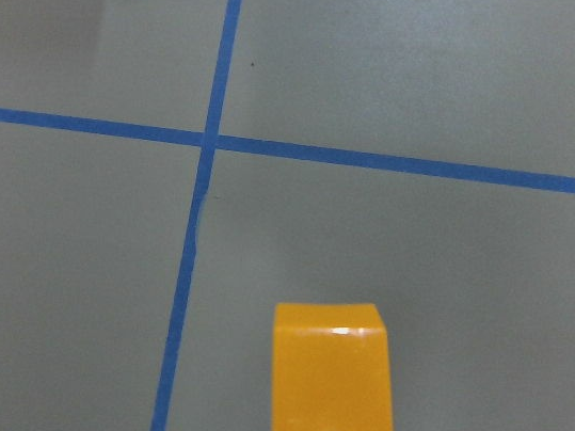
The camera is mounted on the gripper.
camera to the spot at <510, 413> distance pls
Answer in inches. Number only.
Answer:
11.8
I'd like the distance from the camera to the spot at <44, 68>. Answer in inches. Number only.
Answer:
14.0
Say the depth of the spot at <181, 112>. Answer in inches. Number only.
Answer:
13.4
What's the camera's distance to the spot at <76, 272> (inches)? Number only.
Answer:
13.3
Estimate the distance from the camera to the spot at <57, 258>. Answer in inches. Number only.
Answer:
13.4
How far is the spot at <102, 366> from me, looking through this camera (inches)? Number only.
Answer:
13.0
what depth is the spot at <193, 339> at
Answer in inches. Number only.
Answer:
12.8
